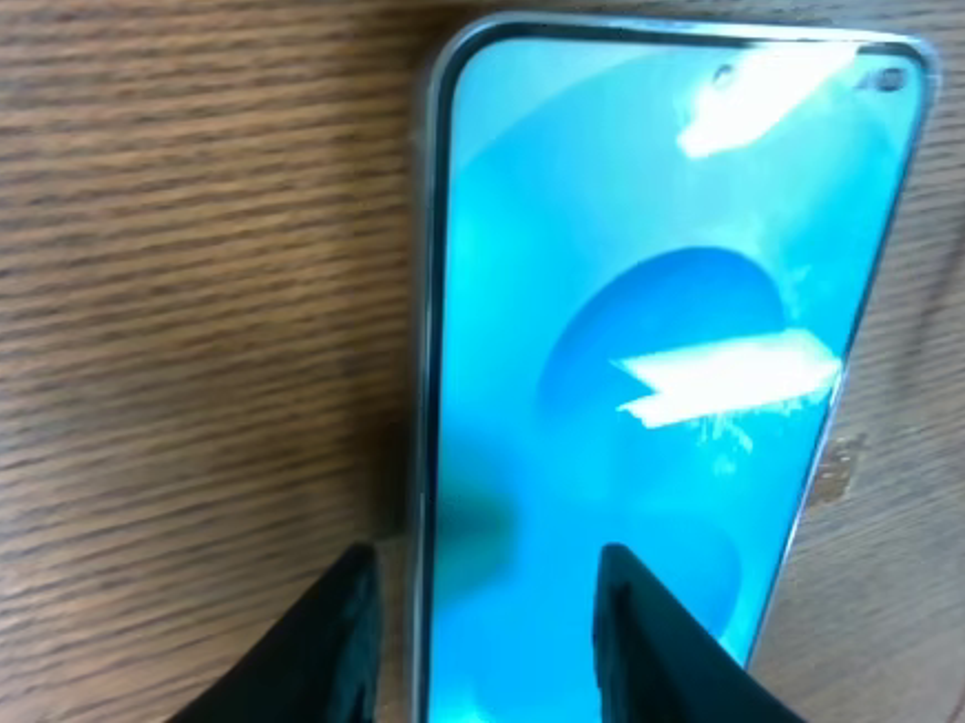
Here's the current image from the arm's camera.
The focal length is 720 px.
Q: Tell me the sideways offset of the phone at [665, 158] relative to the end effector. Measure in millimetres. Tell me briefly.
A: Probably 20 mm to the right.
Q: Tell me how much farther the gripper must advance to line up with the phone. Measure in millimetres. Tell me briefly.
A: Approximately 13 mm.
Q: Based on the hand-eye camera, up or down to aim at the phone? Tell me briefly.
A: The gripper should go up.
